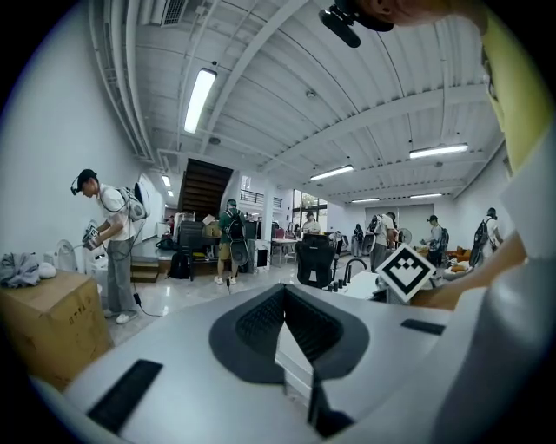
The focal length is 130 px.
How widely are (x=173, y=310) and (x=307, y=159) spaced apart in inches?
150.58

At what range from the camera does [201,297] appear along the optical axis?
156.4 cm

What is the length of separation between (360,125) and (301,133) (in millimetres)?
1067

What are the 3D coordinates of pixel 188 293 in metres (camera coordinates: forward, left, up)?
(1.590, 1.414, -1.099)

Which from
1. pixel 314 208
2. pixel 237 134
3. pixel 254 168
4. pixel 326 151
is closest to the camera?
pixel 237 134

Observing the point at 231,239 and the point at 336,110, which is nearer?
the point at 336,110

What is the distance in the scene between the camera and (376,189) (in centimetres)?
444.7

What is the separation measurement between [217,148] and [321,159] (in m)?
2.51

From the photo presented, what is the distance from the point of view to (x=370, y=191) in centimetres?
455.2

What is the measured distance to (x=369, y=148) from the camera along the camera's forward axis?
2.28 m

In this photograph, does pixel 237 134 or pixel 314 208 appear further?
pixel 314 208

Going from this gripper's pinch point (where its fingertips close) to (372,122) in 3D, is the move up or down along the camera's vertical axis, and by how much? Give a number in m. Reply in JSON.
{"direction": "up", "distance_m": 1.538}

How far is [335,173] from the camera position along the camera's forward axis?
2.91m

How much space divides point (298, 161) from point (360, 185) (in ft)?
8.57

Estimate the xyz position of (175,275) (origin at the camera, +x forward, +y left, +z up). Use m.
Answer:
(2.027, 2.040, -1.050)

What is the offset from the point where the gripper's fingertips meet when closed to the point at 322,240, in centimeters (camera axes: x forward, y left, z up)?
(140.2, -48.0, -17.9)

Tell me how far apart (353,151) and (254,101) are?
7.337ft

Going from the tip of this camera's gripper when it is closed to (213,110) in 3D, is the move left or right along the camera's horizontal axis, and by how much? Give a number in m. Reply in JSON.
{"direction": "left", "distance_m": 1.091}

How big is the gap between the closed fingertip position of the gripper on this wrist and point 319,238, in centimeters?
149.0

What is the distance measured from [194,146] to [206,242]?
2.22m

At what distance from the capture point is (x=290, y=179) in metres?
4.16

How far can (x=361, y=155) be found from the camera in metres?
2.59

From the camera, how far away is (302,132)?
2.13m

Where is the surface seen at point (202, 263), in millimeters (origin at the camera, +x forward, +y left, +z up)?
(2468, 1667, -894)

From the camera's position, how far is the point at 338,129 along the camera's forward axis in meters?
1.83

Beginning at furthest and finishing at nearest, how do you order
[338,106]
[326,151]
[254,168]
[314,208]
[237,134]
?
[314,208] → [254,168] → [326,151] → [237,134] → [338,106]

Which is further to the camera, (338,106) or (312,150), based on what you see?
(312,150)
